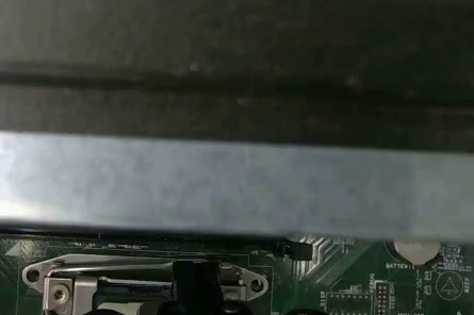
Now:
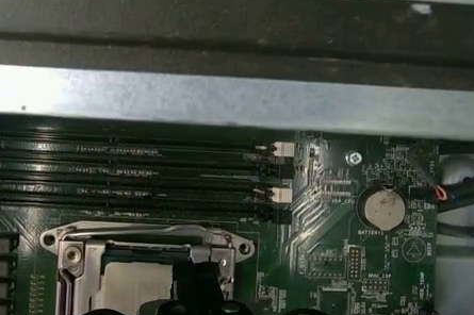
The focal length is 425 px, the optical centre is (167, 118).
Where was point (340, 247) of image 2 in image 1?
[365, 283]
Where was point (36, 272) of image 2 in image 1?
[18, 313]
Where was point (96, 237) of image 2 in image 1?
[87, 274]
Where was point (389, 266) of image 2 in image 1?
[421, 305]
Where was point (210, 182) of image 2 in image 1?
hidden
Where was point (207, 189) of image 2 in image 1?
hidden
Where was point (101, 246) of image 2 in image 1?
[93, 284]
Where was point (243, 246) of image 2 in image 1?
[255, 282]
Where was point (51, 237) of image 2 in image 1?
[36, 273]
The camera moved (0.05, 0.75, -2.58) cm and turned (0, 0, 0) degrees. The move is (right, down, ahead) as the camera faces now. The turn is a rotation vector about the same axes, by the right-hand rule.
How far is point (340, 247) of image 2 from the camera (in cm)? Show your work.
Same point in image 1: (365, 283)
Lens distortion: small
Without the rotation = (365, 283) rotated by (0, 0, 0) degrees = (365, 283)
Parallax in y = 283 - 247 = 36 px
Pixels from centre = 283 - 118 = 165 px
Depth = (focal length · move down - pixels from centre · move ahead) / parallax = (425 · 0.75 - 165 · (-2.58)) / 36 = (318.75 - (-425.7)) / 36 = 744.45 / 36 = 20.7 cm
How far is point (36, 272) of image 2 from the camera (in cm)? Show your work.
Same point in image 1: (18, 313)
Lens distortion: small
Without the rotation = (18, 313) rotated by (0, 0, 0) degrees = (18, 313)
Parallax in y = 313 - 272 = 41 px
Pixels from centre = 313 - 118 = 195 px
Depth = (focal length · move down - pixels from centre · move ahead) / parallax = (425 · 0.75 - 195 · (-2.58)) / 41 = (318.75 - (-503.1)) / 41 = 821.85 / 41 = 20.0 cm
